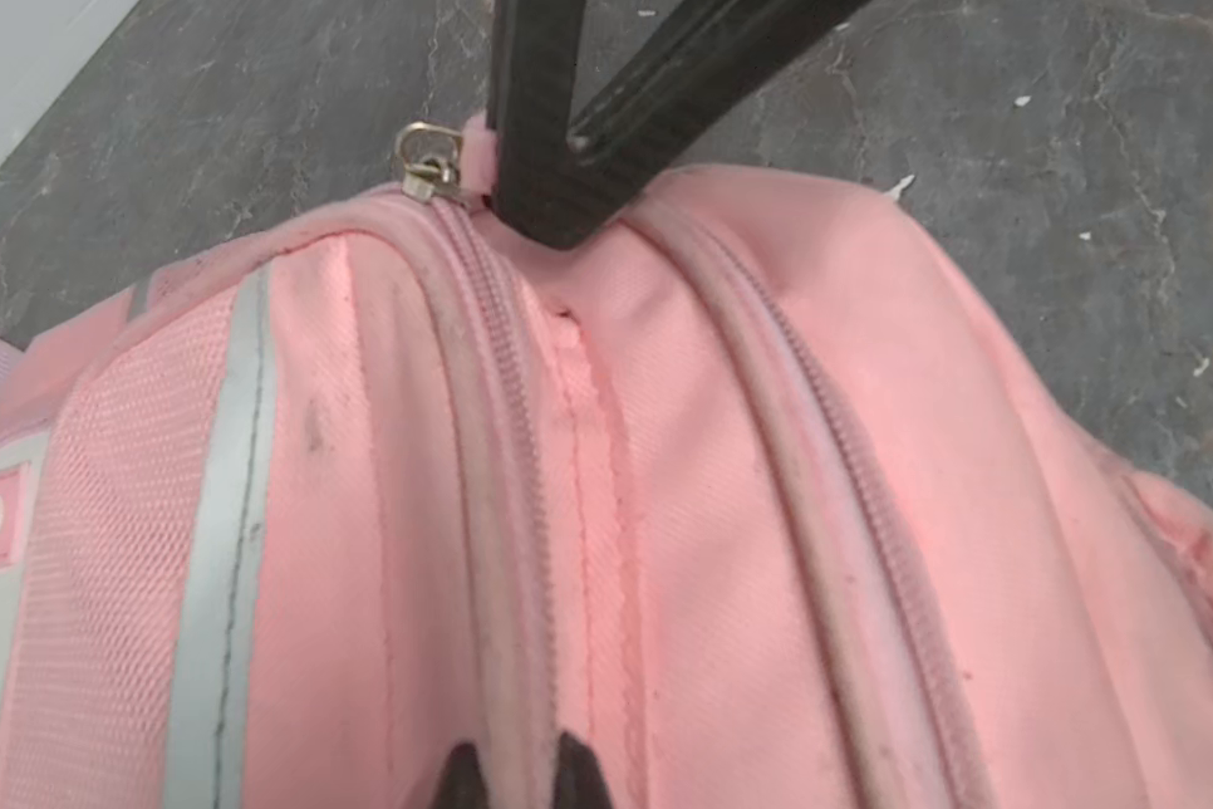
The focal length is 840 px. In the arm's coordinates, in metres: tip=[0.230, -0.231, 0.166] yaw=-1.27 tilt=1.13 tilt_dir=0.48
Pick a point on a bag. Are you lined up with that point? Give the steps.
Bag: at (921, 740)
Going straight down, the gripper lands at: (516, 789)
Error right in the picture ≈ 0.044 m
Error up in the picture ≈ 0.004 m
Picture right, in the arm's axes = (cos(yaw), sin(yaw)) = (cos(-1.27), sin(-1.27)) = (0.296, -0.955)
Picture up, in the arm's axes = (-sin(yaw), cos(yaw)) = (0.955, 0.296)
Move = error right × picture right + error up × picture up = 0.044 × (0.296, -0.955) + 0.004 × (0.955, 0.296) = (0.017, -0.041) m
New position = tip + move = (0.230, -0.231) + (0.017, -0.041) = (0.247, -0.272) m
Length of the move = √(0.017² + (-0.041)²) = 0.044 m
Lined up (within 0.02 m)? 0.044 ≥ 0.02, so no
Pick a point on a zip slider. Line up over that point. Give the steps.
Zip slider: at (426, 170)
Going straight down, the gripper lands at: (516, 789)
Error right in the picture ≈ -0.014 m
Error up in the picture ≈ 0.090 m
Picture right, in the arm's axes = (cos(yaw), sin(yaw)) = (cos(-1.27), sin(-1.27)) = (0.296, -0.955)
Picture up, in the arm's axes = (-sin(yaw), cos(yaw)) = (0.955, 0.296)
Move = error right × picture right + error up × picture up = -0.014 × (0.296, -0.955) + 0.090 × (0.955, 0.296) = (0.082, 0.040) m
New position = tip + move = (0.230, -0.231) + (0.082, 0.040) = (0.312, -0.191) m
Length of the move = √(0.082² + 0.040²) = 0.091 m
Already lined up (within 0.02 m)? 0.091 ≥ 0.02, so no
